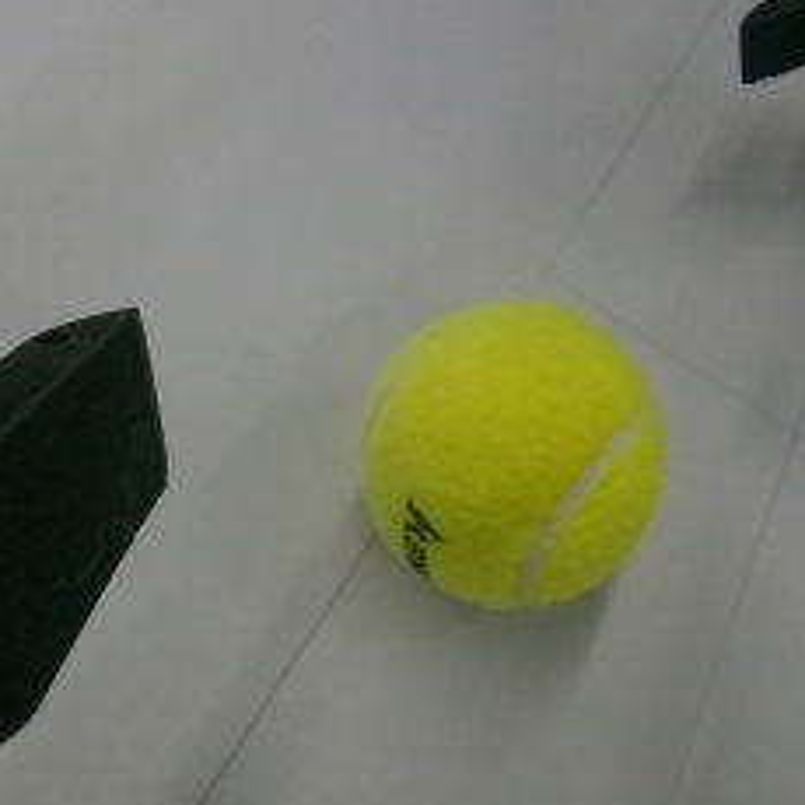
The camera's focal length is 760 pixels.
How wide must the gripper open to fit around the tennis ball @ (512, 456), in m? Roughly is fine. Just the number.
0.06
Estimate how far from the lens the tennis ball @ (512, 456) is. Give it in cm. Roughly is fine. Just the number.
14
